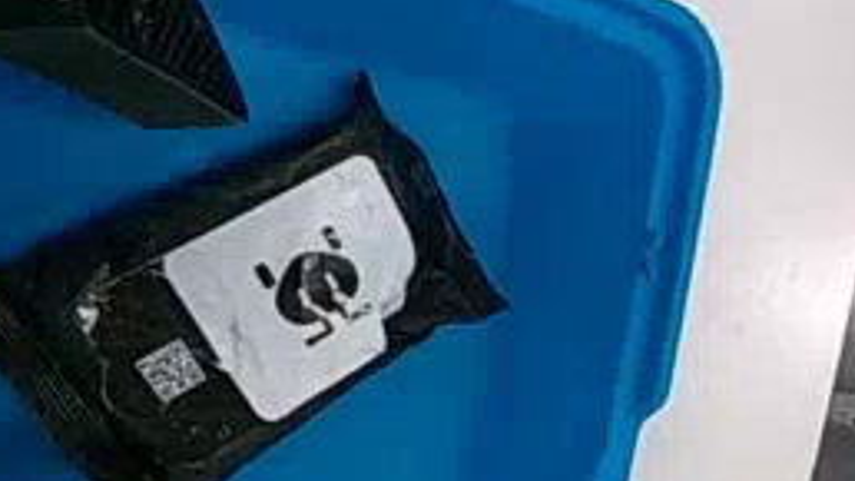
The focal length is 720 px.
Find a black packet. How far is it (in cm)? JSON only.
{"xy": [180, 326], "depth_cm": 19.6}
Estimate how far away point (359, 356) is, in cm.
21.8
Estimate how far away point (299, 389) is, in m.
0.211
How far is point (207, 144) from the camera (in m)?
0.216
